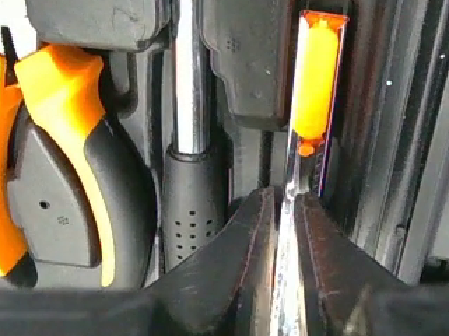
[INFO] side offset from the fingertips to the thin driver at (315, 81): 0.8 cm to the right
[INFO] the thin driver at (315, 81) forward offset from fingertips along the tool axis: 1.2 cm
